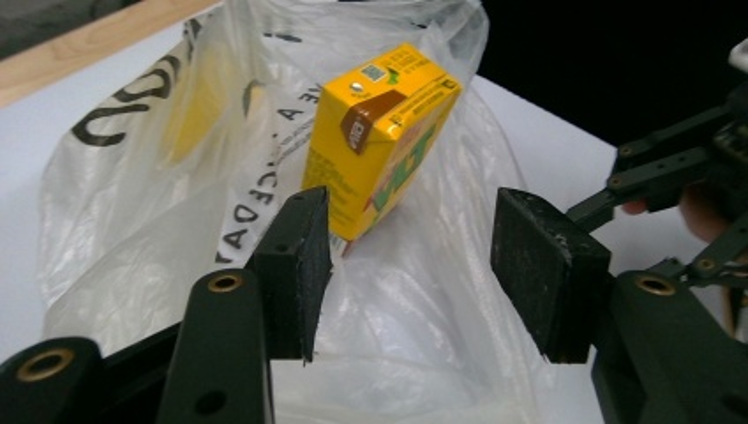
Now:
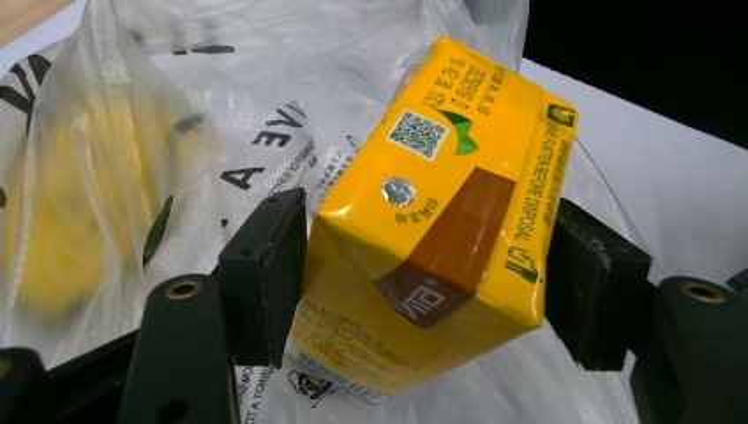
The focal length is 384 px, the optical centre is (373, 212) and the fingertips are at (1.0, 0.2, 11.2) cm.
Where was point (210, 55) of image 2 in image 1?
[285, 41]
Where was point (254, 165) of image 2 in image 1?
[298, 109]
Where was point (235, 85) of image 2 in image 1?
[293, 64]
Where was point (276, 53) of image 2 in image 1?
[324, 50]
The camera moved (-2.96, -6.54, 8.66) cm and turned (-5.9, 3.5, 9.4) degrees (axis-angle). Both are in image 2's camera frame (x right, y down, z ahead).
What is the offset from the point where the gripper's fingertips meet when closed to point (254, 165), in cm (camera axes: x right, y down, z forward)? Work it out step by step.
In image 1: (298, 109)
Lens distortion: small
Without the rotation = (298, 109) rotated by (5.9, -3.5, -9.4) degrees = (251, 80)
Parallax in y = 80 - 165 = -85 px
Pixels from centre = 80 - 212 = -132 px
Depth = (focal length * move down - pixels from centre * move ahead) / parallax = (384 * (-6.54) - (-132) * 8.66) / (-85) = (-2511.36 - (-1143.12)) / (-85) = -1368.24 / (-85) = 16.1 cm
Right of the camera = (x - centre x) * depth / focal length = (254 - 373) * 16.1 / 384 = -5.0 cm
Down from the camera = (y - centre y) * depth / focal length = (165 - 212) * 16.1 / 384 = -2.0 cm
From the fingertips = (right, down, depth) - fingertips = (-5.0, -2.0, 16.1) - (1.0, 0.2, 11.2) = (-6.0, -2.2, 4.9) cm
Between the fingers? no
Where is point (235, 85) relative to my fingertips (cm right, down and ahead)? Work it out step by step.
In image 1: (293, 64)
Lens distortion: small
Without the rotation = (293, 64) rotated by (5.9, -3.5, -9.4) degrees = (236, 32)
Parallax in y = 32 - 85 = -53 px
Pixels from centre = 32 - 212 = -180 px
Depth = (focal length * move down - pixels from centre * move ahead) / parallax = (384 * (-6.54) - (-180) * 8.66) / (-53) = (-2511.36 - (-1558.8)) / (-53) = -952.56 / (-53) = 18.0 cm
Right of the camera = (x - centre x) * depth / focal length = (235 - 373) * 18.0 / 384 = -6.5 cm
Down from the camera = (y - centre y) * depth / focal length = (85 - 212) * 18.0 / 384 = -6.0 cm
From the fingertips = (right, down, depth) - fingertips = (-6.5, -6.0, 18.0) - (1.0, 0.2, 11.2) = (-7.5, -6.2, 6.8) cm
Between the fingers? no
